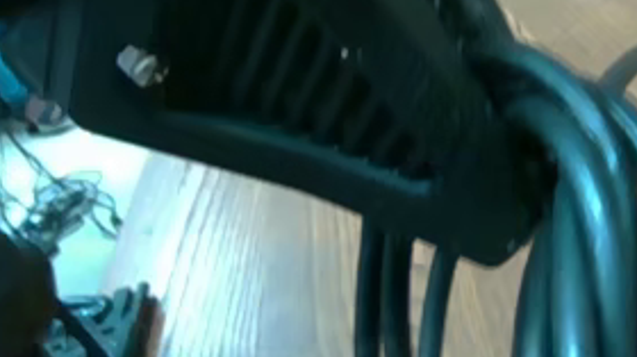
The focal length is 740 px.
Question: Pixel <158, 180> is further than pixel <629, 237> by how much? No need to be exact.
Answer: roughly 0.66 m

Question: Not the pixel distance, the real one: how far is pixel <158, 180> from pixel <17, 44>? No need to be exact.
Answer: roughly 0.62 m

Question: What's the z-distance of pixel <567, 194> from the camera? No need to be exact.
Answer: roughly 0.09 m

